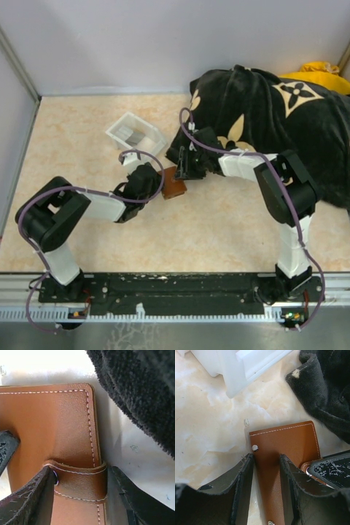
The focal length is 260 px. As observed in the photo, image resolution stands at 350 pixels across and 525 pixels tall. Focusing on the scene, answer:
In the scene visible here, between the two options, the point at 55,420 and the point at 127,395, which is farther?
the point at 55,420

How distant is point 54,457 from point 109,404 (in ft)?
0.156

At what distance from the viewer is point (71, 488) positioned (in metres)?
0.157

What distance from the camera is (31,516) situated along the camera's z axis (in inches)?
3.51

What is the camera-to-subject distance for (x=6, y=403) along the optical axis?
0.169 metres

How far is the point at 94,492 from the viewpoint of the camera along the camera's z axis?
0.497 feet

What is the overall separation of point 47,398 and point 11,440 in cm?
3.6

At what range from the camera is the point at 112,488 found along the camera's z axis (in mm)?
124

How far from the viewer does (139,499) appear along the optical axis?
95mm

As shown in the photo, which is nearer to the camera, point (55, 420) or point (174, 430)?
point (174, 430)

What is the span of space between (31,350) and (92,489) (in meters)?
0.090

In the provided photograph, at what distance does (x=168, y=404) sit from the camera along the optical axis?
6.3cm

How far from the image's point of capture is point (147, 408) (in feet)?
0.226

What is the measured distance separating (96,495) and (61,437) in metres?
0.039

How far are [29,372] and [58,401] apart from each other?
3.3 cm

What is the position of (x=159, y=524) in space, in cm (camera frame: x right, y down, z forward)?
(1.9, 2.3, 7.0)

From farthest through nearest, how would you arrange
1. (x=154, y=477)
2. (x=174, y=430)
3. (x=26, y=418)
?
(x=26, y=418)
(x=154, y=477)
(x=174, y=430)

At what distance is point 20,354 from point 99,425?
69 mm

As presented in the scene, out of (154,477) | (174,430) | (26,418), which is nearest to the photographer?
(174,430)

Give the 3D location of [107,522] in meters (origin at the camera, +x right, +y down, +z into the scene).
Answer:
(0.013, 0.053, 0.165)

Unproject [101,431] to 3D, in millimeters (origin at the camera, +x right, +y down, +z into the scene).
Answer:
(8, -3, 148)

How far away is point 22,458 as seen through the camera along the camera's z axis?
0.576 ft

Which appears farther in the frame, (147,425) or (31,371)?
(31,371)
